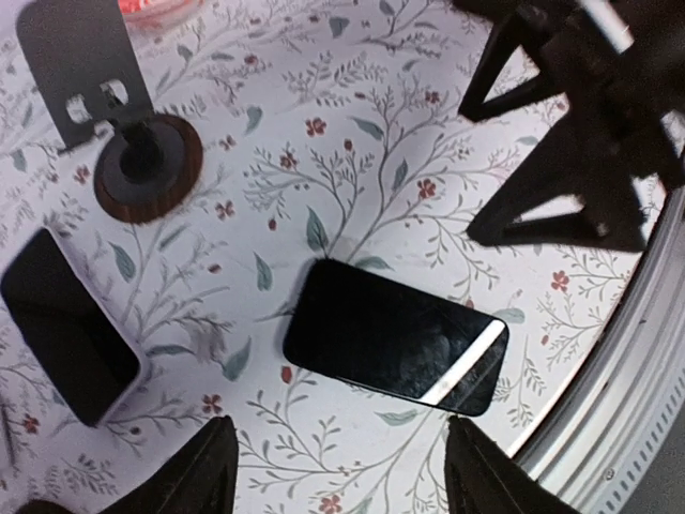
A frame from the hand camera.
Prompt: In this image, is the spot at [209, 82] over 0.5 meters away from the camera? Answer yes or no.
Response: no

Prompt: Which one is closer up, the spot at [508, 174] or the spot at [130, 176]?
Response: spot at [130, 176]

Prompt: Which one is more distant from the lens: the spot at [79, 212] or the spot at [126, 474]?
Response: spot at [79, 212]

